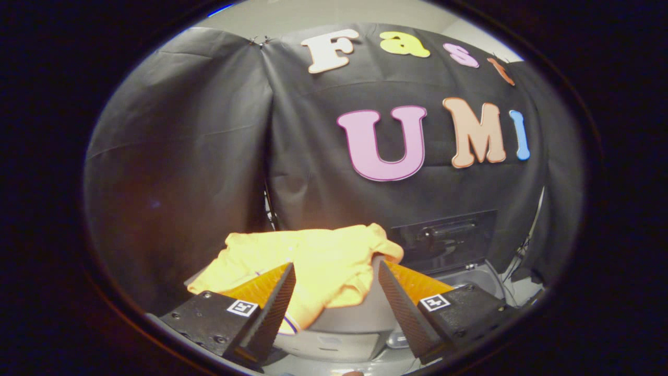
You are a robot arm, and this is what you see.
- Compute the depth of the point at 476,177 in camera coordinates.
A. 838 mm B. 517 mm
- B. 517 mm
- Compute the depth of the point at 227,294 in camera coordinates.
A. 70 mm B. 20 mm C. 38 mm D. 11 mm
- A. 70 mm
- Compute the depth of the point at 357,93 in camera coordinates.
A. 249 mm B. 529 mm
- B. 529 mm
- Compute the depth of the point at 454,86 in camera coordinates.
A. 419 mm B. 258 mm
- A. 419 mm
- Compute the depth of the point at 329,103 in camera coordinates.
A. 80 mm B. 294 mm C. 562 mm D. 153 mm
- C. 562 mm
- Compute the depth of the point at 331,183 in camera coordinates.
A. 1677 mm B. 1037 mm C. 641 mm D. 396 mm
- C. 641 mm
